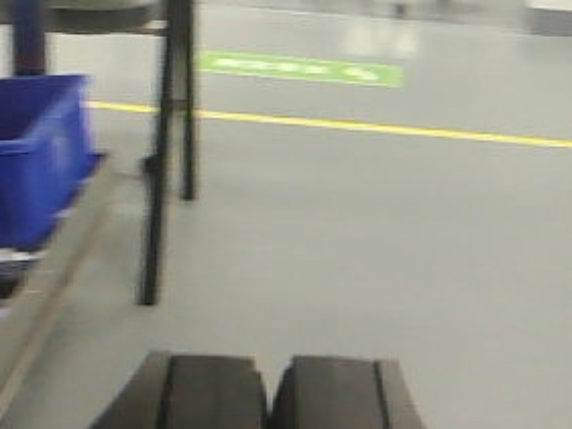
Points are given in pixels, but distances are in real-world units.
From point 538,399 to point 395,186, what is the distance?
40.94 inches

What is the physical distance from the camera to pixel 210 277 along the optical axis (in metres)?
2.212

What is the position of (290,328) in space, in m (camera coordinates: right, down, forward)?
(0.008, 0.229, 2.031)

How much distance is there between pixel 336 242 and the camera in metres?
2.427

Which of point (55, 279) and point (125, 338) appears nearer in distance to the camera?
point (55, 279)

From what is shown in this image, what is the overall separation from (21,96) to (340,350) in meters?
0.770

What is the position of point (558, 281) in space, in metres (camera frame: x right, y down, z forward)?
(0.612, 0.151, 2.308)

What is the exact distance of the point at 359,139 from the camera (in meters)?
3.135

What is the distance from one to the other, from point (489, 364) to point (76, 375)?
778 mm

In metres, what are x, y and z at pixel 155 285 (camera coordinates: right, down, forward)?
(-0.268, 0.147, 2.077)

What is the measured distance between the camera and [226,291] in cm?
216.5

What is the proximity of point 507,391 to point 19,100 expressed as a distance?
101.7 centimetres

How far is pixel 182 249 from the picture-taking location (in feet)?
7.669

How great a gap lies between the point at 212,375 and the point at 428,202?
8.546 feet

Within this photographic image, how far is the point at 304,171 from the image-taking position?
2859 mm

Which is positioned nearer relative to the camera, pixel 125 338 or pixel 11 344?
pixel 11 344

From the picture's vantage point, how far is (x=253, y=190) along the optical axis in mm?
2704

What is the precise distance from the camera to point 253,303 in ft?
6.935

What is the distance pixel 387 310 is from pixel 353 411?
80.12 inches

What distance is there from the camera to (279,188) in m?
2.731
